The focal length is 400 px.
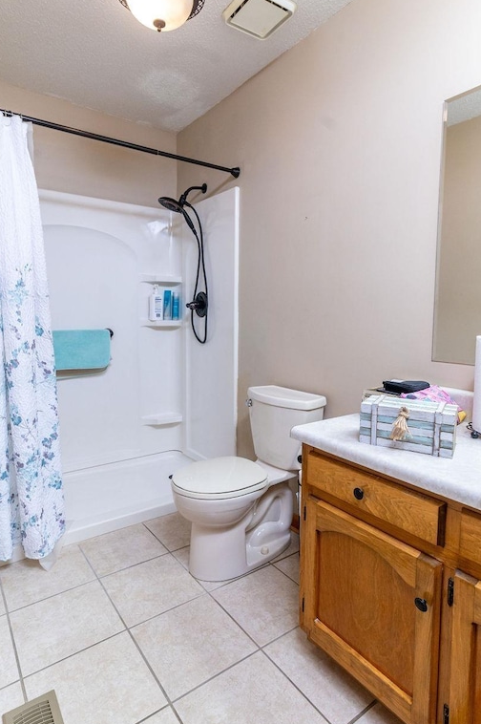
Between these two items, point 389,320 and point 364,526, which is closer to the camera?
point 364,526

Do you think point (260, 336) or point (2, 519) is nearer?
point (2, 519)

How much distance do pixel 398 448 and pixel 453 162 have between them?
982 mm

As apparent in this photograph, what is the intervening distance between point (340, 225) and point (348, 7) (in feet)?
2.92

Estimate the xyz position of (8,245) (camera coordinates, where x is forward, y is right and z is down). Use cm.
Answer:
(169, -101, -51)

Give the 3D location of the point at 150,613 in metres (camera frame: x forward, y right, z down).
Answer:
(1.60, -0.35, 0.97)

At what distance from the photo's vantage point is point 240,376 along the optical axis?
239cm

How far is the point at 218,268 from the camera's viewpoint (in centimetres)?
249

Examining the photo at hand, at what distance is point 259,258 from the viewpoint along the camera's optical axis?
2.15 meters

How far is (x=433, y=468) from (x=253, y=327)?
1.42m

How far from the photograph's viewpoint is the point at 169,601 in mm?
1661

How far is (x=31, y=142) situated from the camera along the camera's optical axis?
70.3 inches

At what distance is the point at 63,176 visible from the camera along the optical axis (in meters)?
2.41

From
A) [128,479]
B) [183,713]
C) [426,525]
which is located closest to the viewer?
[426,525]

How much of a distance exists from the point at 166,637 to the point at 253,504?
0.58 m

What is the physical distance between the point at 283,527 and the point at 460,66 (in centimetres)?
199

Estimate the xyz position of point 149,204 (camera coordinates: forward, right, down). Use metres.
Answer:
(2.78, -0.65, -1.13)

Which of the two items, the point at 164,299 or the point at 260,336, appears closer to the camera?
the point at 260,336

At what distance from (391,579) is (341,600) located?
0.23m

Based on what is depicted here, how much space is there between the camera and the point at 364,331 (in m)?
1.64

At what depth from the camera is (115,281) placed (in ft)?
8.70

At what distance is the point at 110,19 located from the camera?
1639 millimetres

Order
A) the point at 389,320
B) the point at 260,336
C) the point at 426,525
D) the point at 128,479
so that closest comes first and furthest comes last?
the point at 426,525
the point at 389,320
the point at 260,336
the point at 128,479
